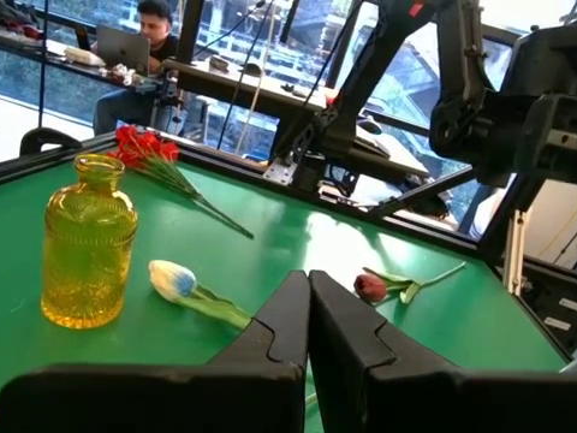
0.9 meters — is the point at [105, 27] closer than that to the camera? No
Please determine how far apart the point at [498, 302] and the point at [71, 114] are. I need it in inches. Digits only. 141.9
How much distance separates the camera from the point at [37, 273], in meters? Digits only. 0.331
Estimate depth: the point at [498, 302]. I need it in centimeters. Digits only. 59.3
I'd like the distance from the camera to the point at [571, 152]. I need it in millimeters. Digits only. 296
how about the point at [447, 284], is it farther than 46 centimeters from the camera Yes
